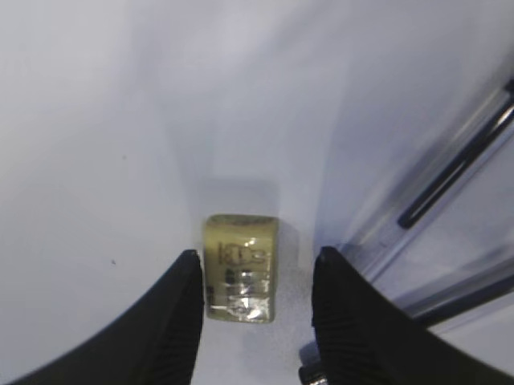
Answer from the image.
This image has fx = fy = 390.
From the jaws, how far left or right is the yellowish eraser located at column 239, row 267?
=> 5 millimeters to the left.
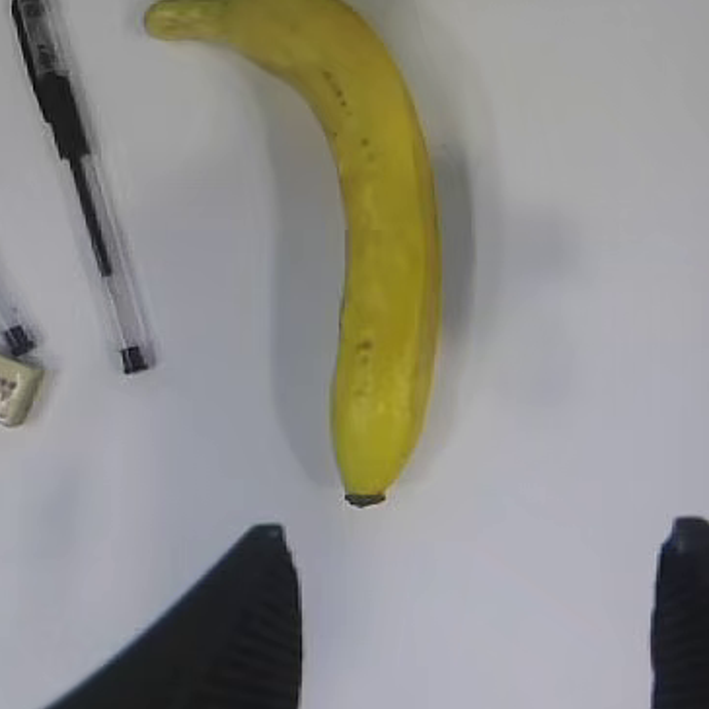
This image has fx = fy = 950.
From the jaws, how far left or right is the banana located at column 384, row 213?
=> 25 millimeters to the left.
